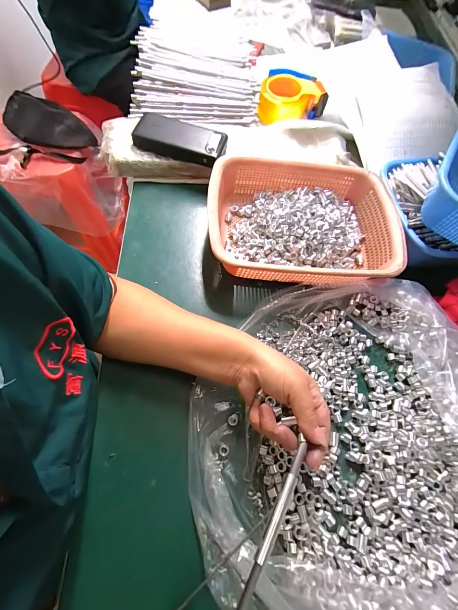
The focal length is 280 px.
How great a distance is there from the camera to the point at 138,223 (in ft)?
1.553

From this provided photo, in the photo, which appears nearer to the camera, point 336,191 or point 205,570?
point 205,570

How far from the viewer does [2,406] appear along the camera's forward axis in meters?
0.151

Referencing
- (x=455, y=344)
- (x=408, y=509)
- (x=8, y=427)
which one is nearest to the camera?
(x=8, y=427)

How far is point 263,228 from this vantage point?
0.460 m

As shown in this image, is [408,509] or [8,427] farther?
[408,509]

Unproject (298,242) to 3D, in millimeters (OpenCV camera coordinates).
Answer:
(109, -98, 445)

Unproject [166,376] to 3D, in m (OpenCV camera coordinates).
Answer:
(-0.085, 0.099, 0.388)

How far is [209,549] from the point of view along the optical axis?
0.313 m

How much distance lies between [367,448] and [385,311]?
208mm

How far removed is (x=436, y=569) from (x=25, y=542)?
0.405m

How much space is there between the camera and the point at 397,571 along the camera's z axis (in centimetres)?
30.4

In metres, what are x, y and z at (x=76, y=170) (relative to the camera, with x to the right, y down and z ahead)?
(-0.465, -0.412, 0.863)

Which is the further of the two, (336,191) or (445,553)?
(336,191)

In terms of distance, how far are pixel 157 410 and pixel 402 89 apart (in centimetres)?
77.2

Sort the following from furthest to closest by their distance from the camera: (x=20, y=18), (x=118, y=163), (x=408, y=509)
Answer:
(x=20, y=18)
(x=118, y=163)
(x=408, y=509)

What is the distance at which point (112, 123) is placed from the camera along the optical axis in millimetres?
487

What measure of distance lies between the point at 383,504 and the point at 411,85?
772 millimetres

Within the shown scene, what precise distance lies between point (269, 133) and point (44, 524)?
2.105 ft

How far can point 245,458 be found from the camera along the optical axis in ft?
1.147

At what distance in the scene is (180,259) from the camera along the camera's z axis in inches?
17.97

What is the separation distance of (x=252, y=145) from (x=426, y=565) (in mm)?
672

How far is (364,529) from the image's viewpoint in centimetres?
32.7
